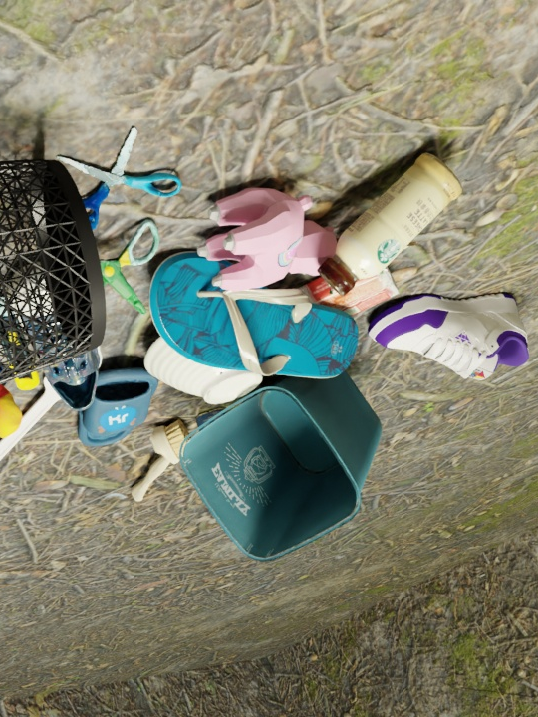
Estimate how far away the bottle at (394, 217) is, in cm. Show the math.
Edges: (316, 298), (448, 167)
Actual span across the line of sight ~ 18.9 cm
Apparent span = sqrt((448 - 316)**2 + (298 - 167)**2) = 186 px
Focal length ~ 910 px
Distance = focal length * actual span / apparent span = 910 * 18.9 / 186 = 92.5 cm
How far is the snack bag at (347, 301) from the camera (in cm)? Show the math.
Edges: (313, 299), (397, 289)
Actual span across the line of sight ~ 10.2 cm
Apparent span = sqrt((397 - 313)**2 + (299 - 289)**2) = 85 px
Distance = focal length * actual span / apparent span = 910 * 10.2 / 85 = 109.2 cm
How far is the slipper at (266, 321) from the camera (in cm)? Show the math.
Edges: (150, 287), (349, 366)
Actual span across the line of sight ~ 23.7 cm
Apparent span = sqrt((349 - 150)**2 + (366 - 287)**2) = 214 px
Distance = focal length * actual span / apparent span = 910 * 23.7 / 214 = 100.8 cm
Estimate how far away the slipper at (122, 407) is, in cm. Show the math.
Edges: (135, 368), (96, 446)
Actual span across the line of sight ~ 11.4 cm
Apparent span = sqrt((135 - 96)**2 + (446 - 368)**2) = 87 px
Distance = focal length * actual span / apparent span = 910 * 11.4 / 87 = 119.2 cm
